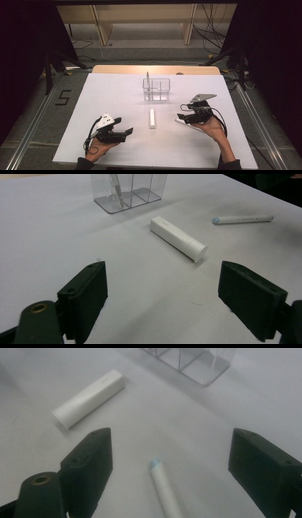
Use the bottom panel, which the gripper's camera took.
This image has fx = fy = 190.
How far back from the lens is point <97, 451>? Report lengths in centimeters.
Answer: 7.7 centimeters
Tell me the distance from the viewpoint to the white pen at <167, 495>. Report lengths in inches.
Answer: 6.6 inches
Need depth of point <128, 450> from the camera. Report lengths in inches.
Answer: 7.7 inches
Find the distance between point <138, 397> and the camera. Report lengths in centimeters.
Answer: 23.0 centimeters
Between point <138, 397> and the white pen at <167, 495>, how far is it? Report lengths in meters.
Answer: 0.121 meters
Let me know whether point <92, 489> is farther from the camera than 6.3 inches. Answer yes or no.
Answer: no
